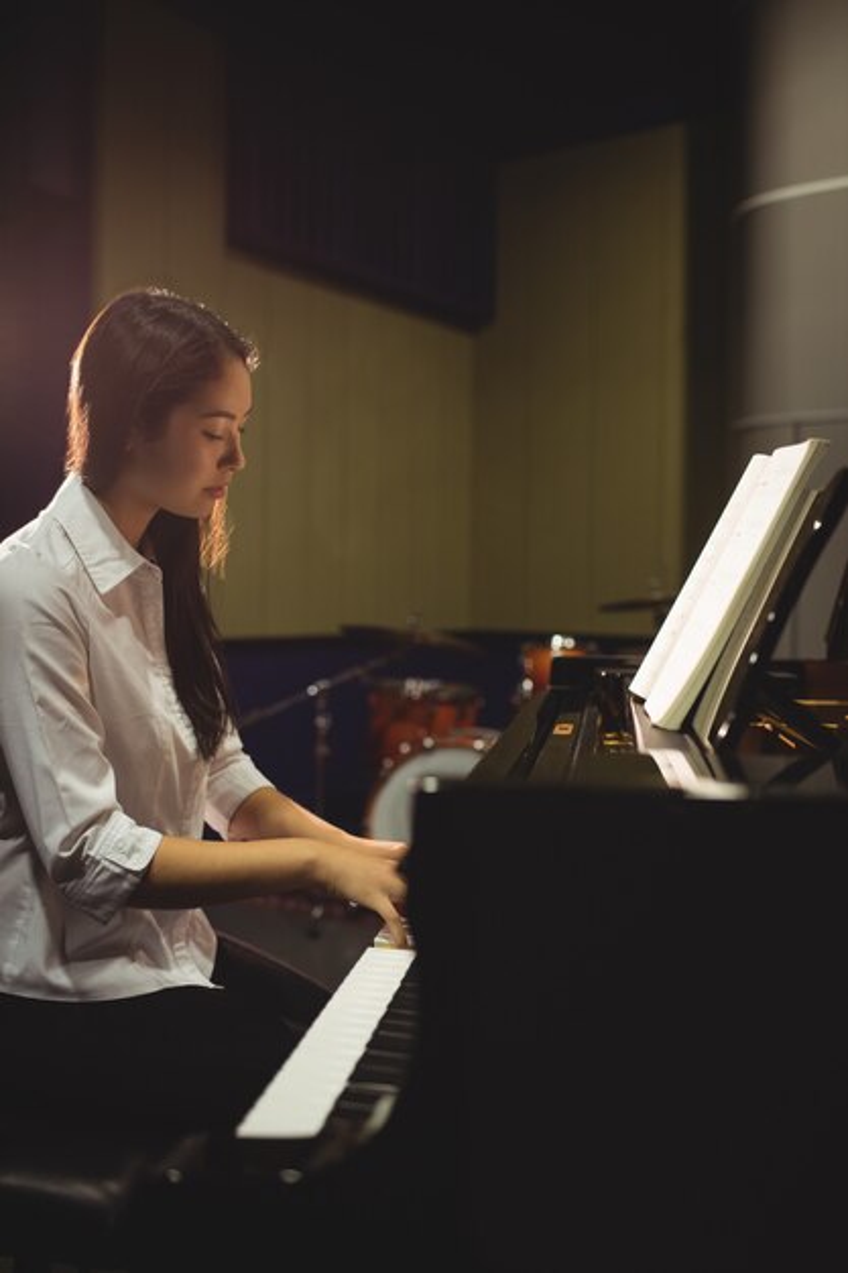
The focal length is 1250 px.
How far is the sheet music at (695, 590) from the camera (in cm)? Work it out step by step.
Edge pixels: (765, 454), (635, 697)
Actual size ~ 39.1 cm
Apparent size = sqrt((765 - 635)**2 + (697 - 454)**2) = 276 px
Depth = focal length * actual size / apparent size = 1250 * 39.1 / 276 = 177.1 cm
